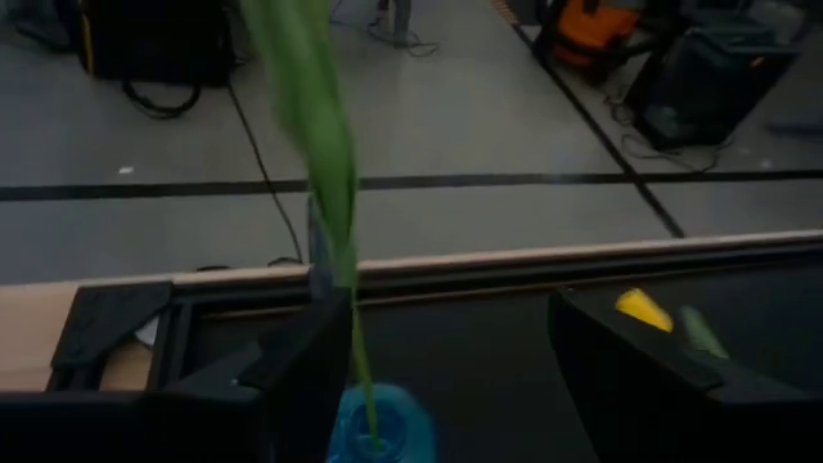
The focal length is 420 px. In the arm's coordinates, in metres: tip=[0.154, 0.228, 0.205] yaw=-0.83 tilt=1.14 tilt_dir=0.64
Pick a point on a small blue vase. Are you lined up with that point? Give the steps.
Small blue vase: pixel (374, 431)
Where the gripper would land, going straight down: below the picture
Error right in the picture ≈ -0.006 m
Error up in the picture ≈ 0.008 m
Picture right, in the arm's axes = (cos(yaw), sin(yaw)) = (cos(-0.83), sin(-0.83)) = (0.675, -0.738)
Picture up, in the arm's axes = (-sin(yaw), cos(yaw)) = (0.738, 0.675)
Move = error right * picture right + error up * picture up = -0.006 * (0.675, -0.738) + 0.008 * (0.738, 0.675) = (0.002, 0.010) m
Target = tip + move = (0.154, 0.228) + (0.002, 0.010) = (0.156, 0.238) m
Distance to move = sqrt(0.002^2 + 0.010^2) = 0.010 m
Lined up (within 0.02 m)? 0.010 < 0.02, so yes
